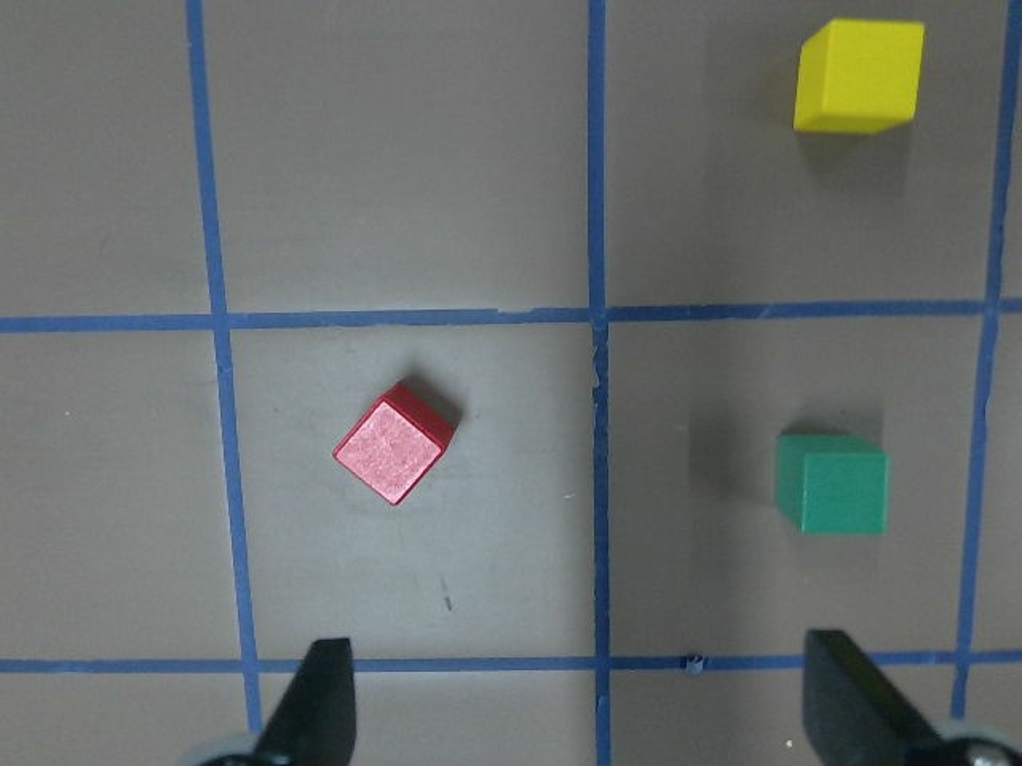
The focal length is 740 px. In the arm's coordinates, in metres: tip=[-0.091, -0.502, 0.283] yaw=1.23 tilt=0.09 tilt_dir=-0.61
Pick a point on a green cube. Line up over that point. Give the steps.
Green cube: pixel (832, 477)
Going straight down, the gripper lands at: (547, 387)
Error right in the picture ≈ 0.157 m
Error up in the picture ≈ -0.043 m
Picture right, in the arm's axes = (cos(yaw), sin(yaw)) = (cos(1.23), sin(1.23)) = (0.334, 0.942)
Picture up, in the arm's axes = (-sin(yaw), cos(yaw)) = (-0.942, 0.334)
Move = error right · picture right + error up · picture up = 0.157 · (0.334, 0.942) + (-0.043) · (-0.942, 0.334) = (0.093, 0.134) m
Target = tip + move = (-0.091, -0.502) + (0.093, 0.134) = (0.002, -0.368) m
Distance to move = √(0.093² + 0.134²) = 0.163 m
Lined up already (within 0.02 m)? 0.163 ≥ 0.02, so no
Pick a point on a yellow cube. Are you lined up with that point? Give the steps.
Yellow cube: pixel (859, 64)
Going straight down, the gripper lands at: (547, 387)
Error right in the picture ≈ 0.156 m
Error up in the picture ≈ 0.174 m
Picture right, in the arm's axes = (cos(yaw), sin(yaw)) = (cos(1.23), sin(1.23)) = (0.334, 0.942)
Picture up, in the arm's axes = (-sin(yaw), cos(yaw)) = (-0.942, 0.334)
Move = error right · picture right + error up · picture up = 0.156 · (0.334, 0.942) + 0.174 · (-0.942, 0.334) = (-0.112, 0.205) m
Target = tip + move = (-0.091, -0.502) + (-0.112, 0.205) = (-0.203, -0.297) m
Distance to move = √((-0.112)² + 0.205²) = 0.234 m
Lined up (within 0.02 m)? 0.234 ≥ 0.02, so no
